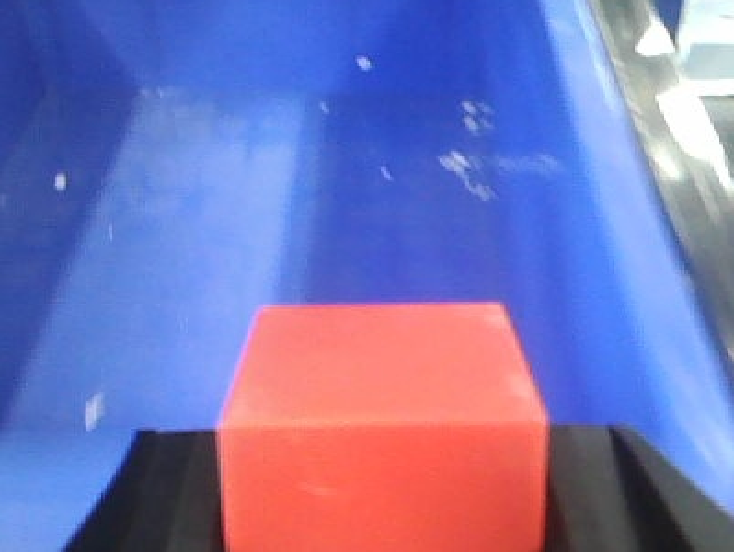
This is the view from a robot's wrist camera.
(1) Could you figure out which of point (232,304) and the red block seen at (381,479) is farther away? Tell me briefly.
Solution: Point (232,304), I'd say.
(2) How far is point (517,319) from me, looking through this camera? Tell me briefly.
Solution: About 45.8 centimetres.
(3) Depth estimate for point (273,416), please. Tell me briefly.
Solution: About 9.5 centimetres from the camera.
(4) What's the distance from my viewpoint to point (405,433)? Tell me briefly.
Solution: About 9.4 centimetres from the camera.
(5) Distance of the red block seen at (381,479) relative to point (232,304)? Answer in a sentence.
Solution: That's roughly 41.1 centimetres.
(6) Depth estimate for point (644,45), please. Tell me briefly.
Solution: Approximately 53.3 centimetres.
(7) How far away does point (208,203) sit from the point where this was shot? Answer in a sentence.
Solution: I'd estimate 56.5 centimetres.
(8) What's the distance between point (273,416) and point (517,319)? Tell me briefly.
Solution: Around 37.3 centimetres, point to point.
